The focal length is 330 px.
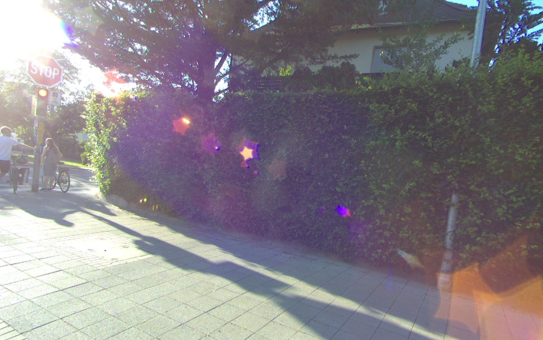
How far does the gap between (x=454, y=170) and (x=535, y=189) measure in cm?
97

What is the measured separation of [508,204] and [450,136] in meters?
1.15

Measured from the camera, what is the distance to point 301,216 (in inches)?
236

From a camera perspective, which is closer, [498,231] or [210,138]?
[498,231]

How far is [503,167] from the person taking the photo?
4327 millimetres

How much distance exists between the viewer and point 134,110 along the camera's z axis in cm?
808

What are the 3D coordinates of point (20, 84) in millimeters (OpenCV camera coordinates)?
(-23414, -7604, 31496)

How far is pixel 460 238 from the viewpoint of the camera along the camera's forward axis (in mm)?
4590

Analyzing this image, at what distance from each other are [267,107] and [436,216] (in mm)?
3456

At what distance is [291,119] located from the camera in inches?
236

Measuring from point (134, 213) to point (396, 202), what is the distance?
637 cm

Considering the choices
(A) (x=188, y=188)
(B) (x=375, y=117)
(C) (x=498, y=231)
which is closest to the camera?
(C) (x=498, y=231)

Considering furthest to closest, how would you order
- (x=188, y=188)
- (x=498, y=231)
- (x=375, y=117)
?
(x=188, y=188)
(x=375, y=117)
(x=498, y=231)

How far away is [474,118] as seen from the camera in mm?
4561

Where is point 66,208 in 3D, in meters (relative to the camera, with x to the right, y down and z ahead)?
(-5.00, 0.91, 8.07)

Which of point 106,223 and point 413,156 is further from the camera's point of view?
point 106,223

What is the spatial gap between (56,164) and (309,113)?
922 cm

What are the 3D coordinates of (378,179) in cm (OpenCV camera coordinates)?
(173, 15, 522)

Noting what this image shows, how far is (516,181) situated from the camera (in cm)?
427

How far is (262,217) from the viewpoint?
6.43 m

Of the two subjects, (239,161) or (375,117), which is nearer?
(375,117)

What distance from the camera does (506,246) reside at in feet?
14.0

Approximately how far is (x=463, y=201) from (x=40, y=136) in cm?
6115
